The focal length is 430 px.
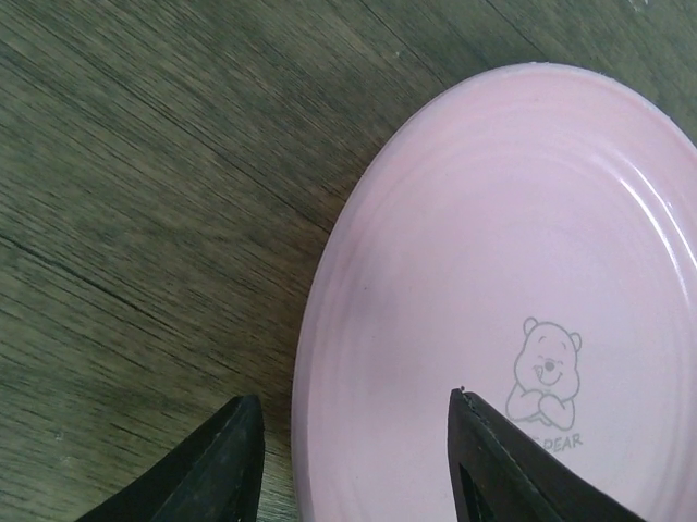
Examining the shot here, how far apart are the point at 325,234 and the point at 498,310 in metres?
0.059

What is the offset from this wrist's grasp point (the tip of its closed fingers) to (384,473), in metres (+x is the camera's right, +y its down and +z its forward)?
(0.008, 0.023, 0.022)

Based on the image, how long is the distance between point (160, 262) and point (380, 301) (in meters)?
0.057

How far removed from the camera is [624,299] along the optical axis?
0.153 m

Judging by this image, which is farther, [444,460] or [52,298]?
[444,460]

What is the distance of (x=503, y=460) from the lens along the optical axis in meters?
0.063

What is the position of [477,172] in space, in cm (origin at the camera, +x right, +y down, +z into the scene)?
(3.6, -2.7, 12.4)

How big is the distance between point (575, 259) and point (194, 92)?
0.421 ft

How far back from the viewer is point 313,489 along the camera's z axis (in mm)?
108

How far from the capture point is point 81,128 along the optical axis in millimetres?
99

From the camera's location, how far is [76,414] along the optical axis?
94mm

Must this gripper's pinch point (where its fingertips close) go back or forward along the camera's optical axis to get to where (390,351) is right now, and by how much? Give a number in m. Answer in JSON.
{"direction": "forward", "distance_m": 0.022}

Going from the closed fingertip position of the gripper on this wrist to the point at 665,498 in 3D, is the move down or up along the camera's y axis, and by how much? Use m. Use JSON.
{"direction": "down", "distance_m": 0.055}

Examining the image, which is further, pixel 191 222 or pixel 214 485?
pixel 191 222

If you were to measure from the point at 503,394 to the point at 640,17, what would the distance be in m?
0.193

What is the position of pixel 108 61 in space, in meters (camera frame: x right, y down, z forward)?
(-0.060, -0.050, 0.103)

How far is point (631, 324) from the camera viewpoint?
15.5 cm

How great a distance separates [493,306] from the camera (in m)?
0.133

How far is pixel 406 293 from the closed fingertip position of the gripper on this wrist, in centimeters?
3.9

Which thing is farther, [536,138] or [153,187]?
[536,138]

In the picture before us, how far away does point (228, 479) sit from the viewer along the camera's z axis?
71 mm

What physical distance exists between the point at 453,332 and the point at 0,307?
0.367 ft

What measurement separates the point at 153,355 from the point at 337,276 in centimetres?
4.8

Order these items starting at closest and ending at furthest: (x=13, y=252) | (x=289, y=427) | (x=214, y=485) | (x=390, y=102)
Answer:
1. (x=214, y=485)
2. (x=13, y=252)
3. (x=289, y=427)
4. (x=390, y=102)

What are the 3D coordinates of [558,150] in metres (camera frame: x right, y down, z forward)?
(0.063, -0.035, 0.131)

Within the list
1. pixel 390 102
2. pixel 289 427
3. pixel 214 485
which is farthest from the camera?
pixel 390 102

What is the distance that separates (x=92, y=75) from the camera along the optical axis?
101mm
